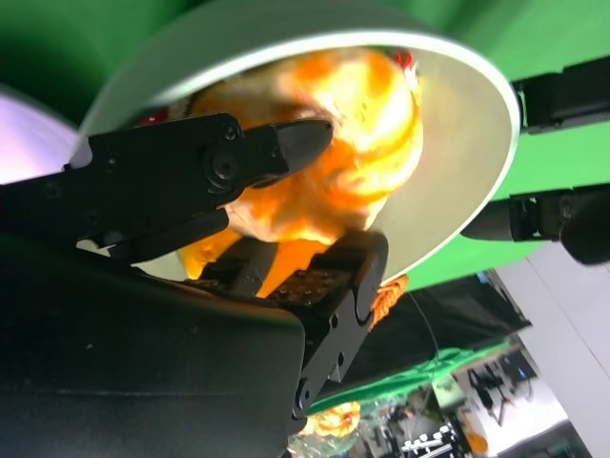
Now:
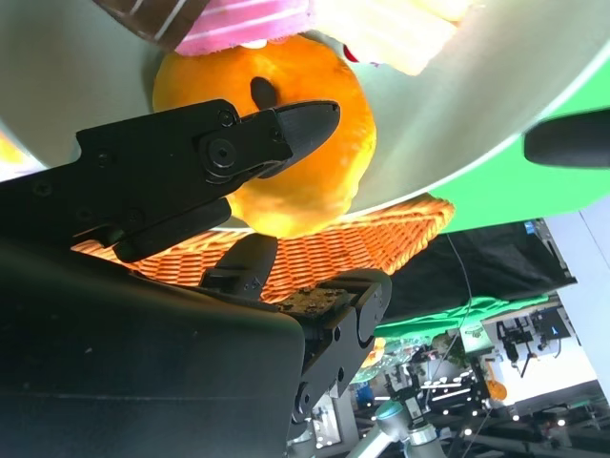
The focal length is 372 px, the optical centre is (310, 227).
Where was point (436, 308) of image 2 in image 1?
[405, 365]
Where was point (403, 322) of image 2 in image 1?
[375, 383]
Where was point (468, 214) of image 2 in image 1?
[424, 273]
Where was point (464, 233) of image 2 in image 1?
[425, 289]
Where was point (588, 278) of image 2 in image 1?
[543, 320]
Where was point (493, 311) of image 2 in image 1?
[460, 362]
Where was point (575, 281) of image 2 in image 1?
[529, 323]
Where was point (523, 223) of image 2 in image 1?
[476, 274]
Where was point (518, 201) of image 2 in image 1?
[467, 257]
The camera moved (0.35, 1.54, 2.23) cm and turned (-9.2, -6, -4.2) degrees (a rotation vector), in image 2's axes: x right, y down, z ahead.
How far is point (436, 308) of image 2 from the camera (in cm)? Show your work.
In image 1: (405, 365)
Lens distortion: small
Without the rotation = (405, 365) rotated by (9.2, 6, 4.2) degrees = (434, 311)
Parallax in y = 311 - 308 = 3 px, too small to triangulate
Depth by eye ≈ 88.5 cm
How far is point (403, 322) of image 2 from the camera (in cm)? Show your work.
In image 1: (375, 383)
Lens distortion: small
Without the rotation = (375, 383) rotated by (9.2, 6, 4.2) degrees = (402, 325)
Parallax in y = 325 - 322 = 3 px, too small to triangulate
Depth by eye ≈ 88.4 cm
